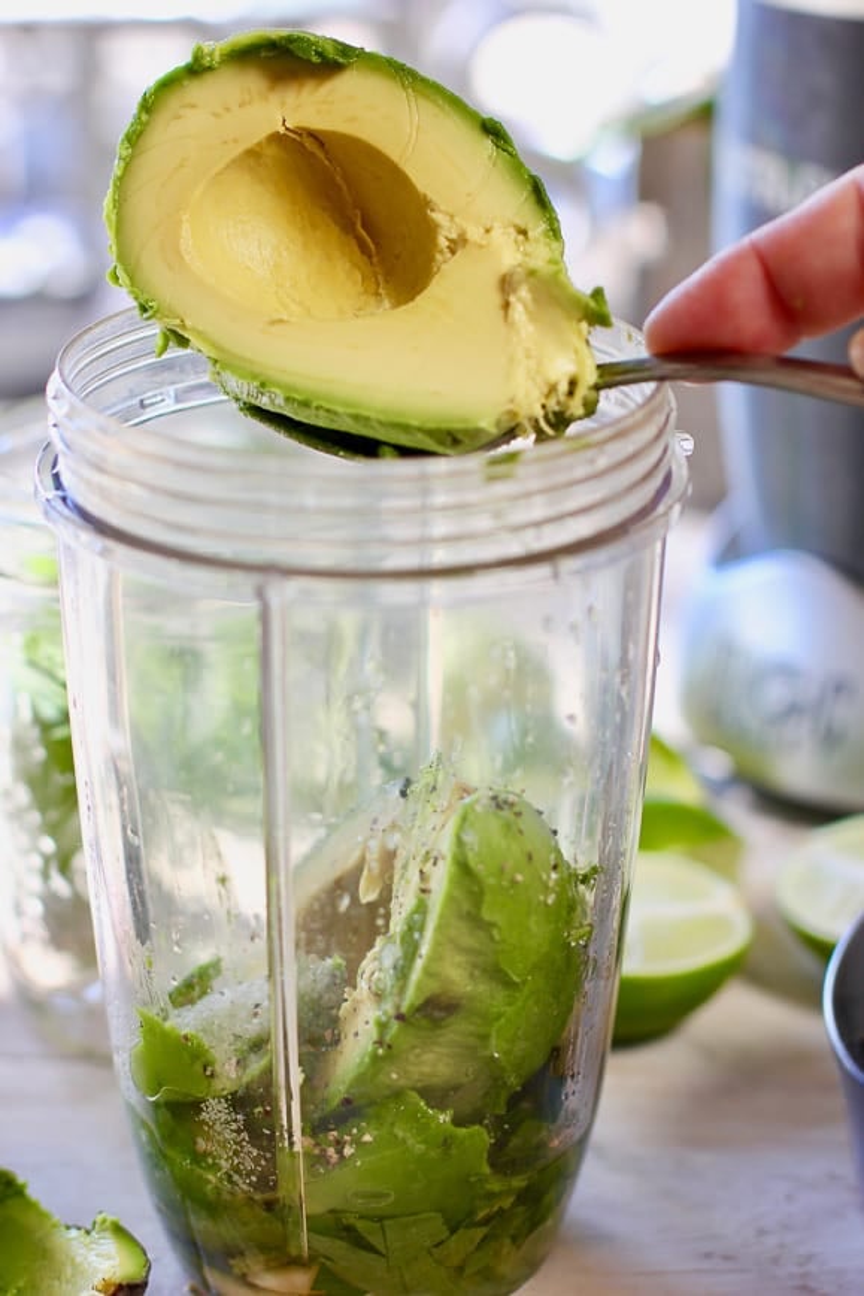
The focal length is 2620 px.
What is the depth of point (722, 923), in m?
0.552
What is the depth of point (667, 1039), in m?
0.551
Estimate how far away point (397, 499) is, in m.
0.399
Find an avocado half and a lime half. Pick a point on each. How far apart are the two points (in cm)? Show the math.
Avocado half: pixel (351, 247), depth ≈ 43.3 cm
Lime half: pixel (676, 942), depth ≈ 54.3 cm
Gap across the image ≈ 14.2 cm
Depth gap = 54.3 − 43.3 = 11.0 cm
Total distance = √(gap across the image² + depth gap²) = √(14.2² + 11.0²) = 18.0 cm
